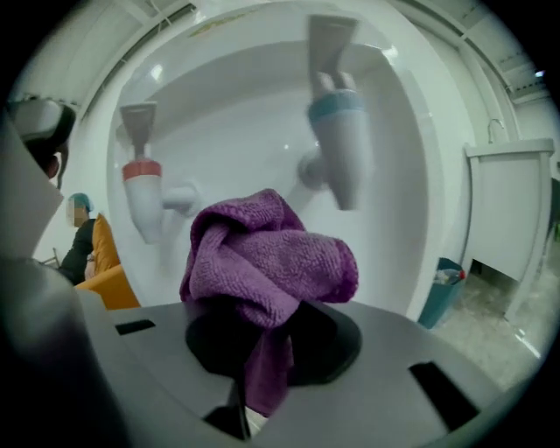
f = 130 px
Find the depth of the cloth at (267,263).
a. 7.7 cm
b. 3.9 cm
a. 7.7 cm
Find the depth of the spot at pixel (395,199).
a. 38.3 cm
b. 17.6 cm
a. 38.3 cm
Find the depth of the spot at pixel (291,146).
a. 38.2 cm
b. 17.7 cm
a. 38.2 cm
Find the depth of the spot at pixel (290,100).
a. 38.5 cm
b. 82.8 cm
a. 38.5 cm
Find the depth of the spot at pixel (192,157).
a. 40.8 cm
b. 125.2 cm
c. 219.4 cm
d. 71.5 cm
a. 40.8 cm
